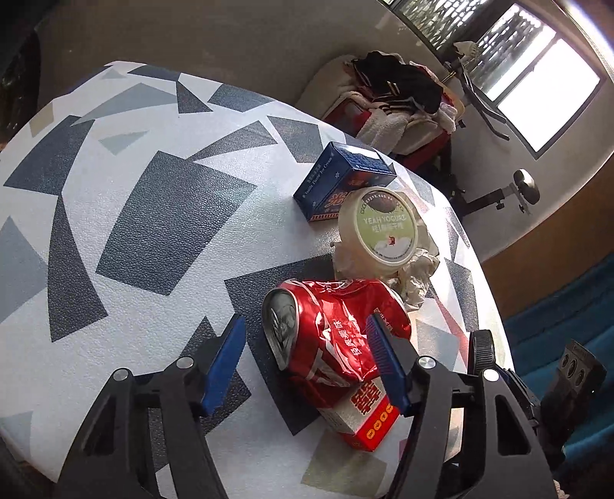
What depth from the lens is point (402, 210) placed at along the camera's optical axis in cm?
22.1

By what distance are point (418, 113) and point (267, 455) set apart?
1.061 m

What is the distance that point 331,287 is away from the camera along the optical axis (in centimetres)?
16.1

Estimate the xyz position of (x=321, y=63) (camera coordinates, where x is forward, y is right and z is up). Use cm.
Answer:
(86.8, 7.9, 93.0)

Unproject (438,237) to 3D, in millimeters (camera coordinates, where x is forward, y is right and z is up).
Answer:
(403, 256, 35)

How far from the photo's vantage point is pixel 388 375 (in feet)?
0.275

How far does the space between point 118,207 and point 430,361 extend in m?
0.232

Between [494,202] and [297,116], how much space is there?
1190 millimetres

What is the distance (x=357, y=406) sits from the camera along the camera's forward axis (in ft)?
0.460

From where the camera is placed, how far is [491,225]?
3.444 feet

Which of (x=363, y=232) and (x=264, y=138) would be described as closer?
(x=363, y=232)

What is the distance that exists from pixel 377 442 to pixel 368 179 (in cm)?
22.9

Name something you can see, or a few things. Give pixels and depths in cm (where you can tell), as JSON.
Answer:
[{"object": "window", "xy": [537, 88]}, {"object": "crushed red can", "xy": [334, 334], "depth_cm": 12.9}, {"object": "yogurt tub", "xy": [384, 227], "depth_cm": 20.8}, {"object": "blue box", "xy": [345, 180], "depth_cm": 20.4}, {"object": "patterned table", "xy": [154, 215], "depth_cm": 16.5}]

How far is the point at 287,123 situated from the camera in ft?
1.147

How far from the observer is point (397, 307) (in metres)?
0.161

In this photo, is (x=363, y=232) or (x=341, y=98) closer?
(x=363, y=232)

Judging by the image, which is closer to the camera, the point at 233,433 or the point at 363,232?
the point at 233,433

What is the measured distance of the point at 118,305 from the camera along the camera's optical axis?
0.120 meters
